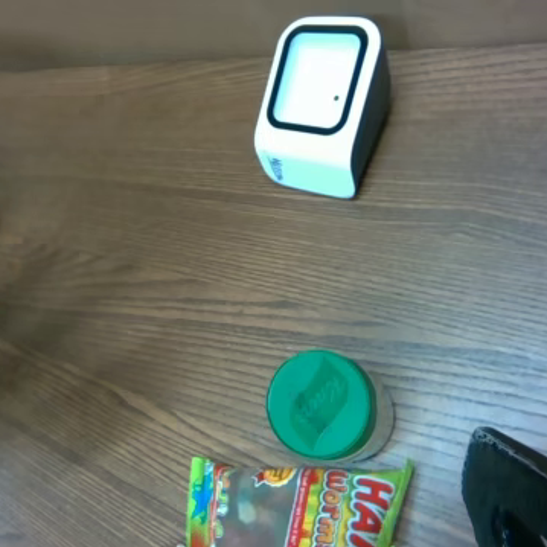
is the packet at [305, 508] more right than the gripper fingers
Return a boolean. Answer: True
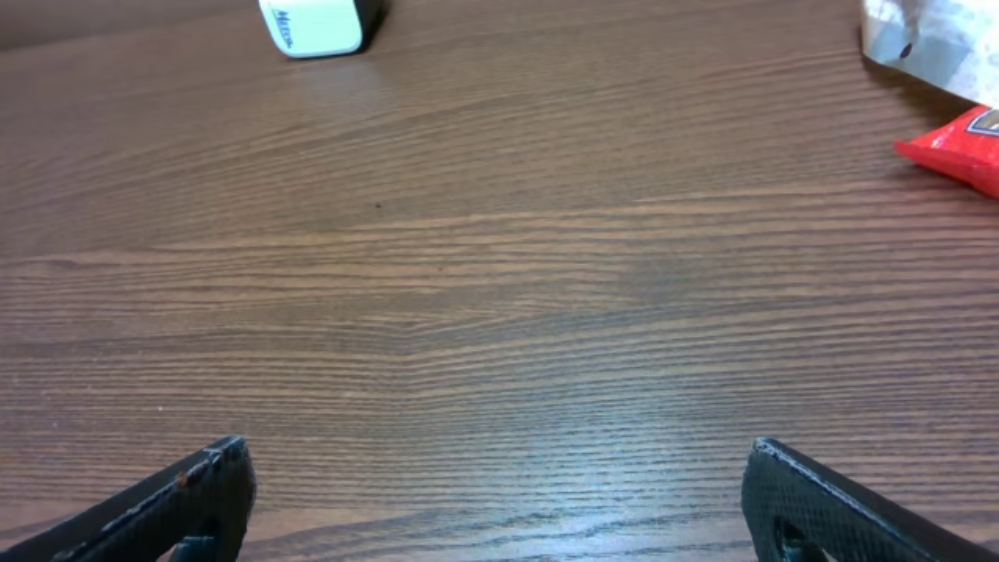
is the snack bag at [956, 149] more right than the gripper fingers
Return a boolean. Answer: True
